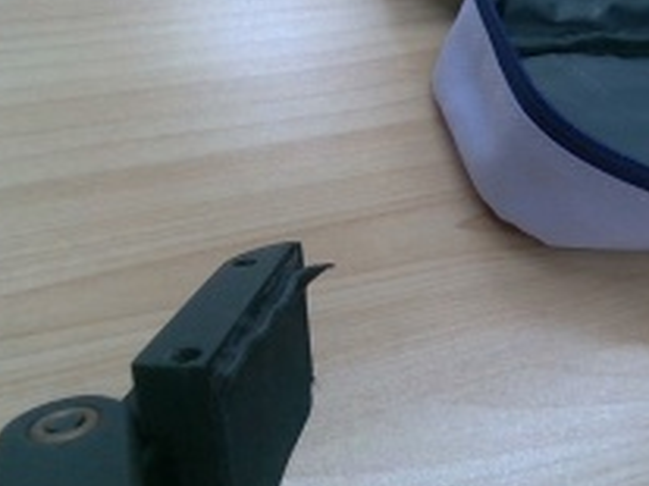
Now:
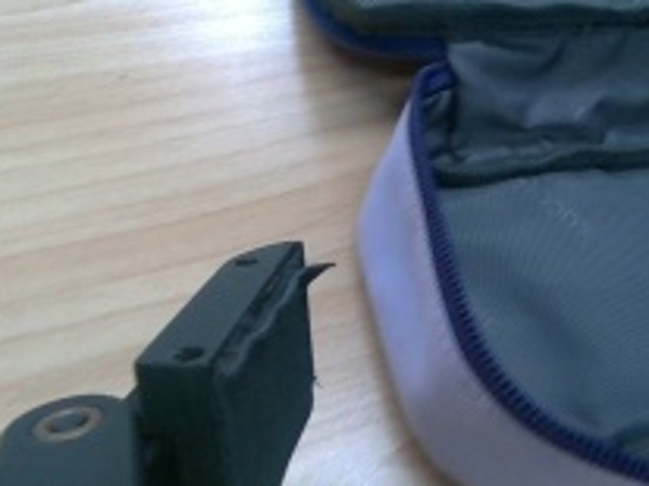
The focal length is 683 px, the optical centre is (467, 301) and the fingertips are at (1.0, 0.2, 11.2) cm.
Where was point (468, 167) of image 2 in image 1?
[517, 40]
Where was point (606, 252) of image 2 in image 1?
[623, 109]
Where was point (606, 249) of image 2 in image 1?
[622, 107]
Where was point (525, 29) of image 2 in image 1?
out of view
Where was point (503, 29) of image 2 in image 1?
out of view
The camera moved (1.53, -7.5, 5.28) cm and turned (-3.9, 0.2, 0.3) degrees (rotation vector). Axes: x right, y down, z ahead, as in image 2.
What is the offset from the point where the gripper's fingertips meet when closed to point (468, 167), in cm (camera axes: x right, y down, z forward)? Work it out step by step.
Match in image 1: (517, 40)
Lens distortion: small
Corrected for the turn = (517, 40) rotated by (3.9, -0.2, -0.3) degrees = (514, -15)
Disparity in y = -15 - 167 = -182 px
Pixels from centre = -15 - 301 = -316 px
Depth = (focal length · move down - pixels from centre · move ahead) / disparity = (683 · (-7.5) - (-316) · 5.28) / (-182) = (-5122.5 - (-1668.48)) / (-182) = -3454.02 / (-182) = 19.0 cm
Right of the camera = (x - centre x) · depth / focal length = (468 - 467) · 19.0 / 683 = 0.0 cm
Down from the camera = (y - centre y) · depth / focal length = (167 - 301) · 19.0 / 683 = -3.7 cm
Offset = (right, down, depth) - fingertips = (0.0, -3.7, 19.0) - (1.0, 0.2, 11.2) = (-1.0, -3.9, 7.8) cm
If I closed now, would that point be between the fingertips? no
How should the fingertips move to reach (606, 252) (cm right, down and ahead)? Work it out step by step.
Match in image 1: (623, 109)
Lens distortion: small
Corrected for the turn = (623, 109) rotated by (3.9, -0.2, -0.3) degrees = (623, 57)
Disparity in y = 57 - 252 = -195 px
Pixels from centre = 57 - 301 = -244 px
Depth = (focal length · move down - pixels from centre · move ahead) / disparity = (683 · (-7.5) - (-244) · 5.28) / (-195) = (-5122.5 - (-1288.32)) / (-195) = -3834.18 / (-195) = 19.7 cm
Right of the camera = (x - centre x) · depth / focal length = (606 - 467) · 19.7 / 683 = 4.0 cm
Down from the camera = (y - centre y) · depth / focal length = (252 - 301) · 19.7 / 683 = -1.4 cm
Offset = (right, down, depth) - fingertips = (4.0, -1.4, 19.7) - (1.0, 0.2, 11.2) = (3.0, -1.6, 8.5) cm
If I closed now, would that point be between the fingertips? no
